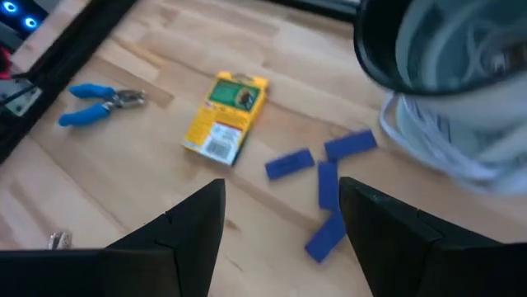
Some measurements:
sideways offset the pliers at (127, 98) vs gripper left: 20.1 cm
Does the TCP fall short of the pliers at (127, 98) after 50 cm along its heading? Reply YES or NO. NO
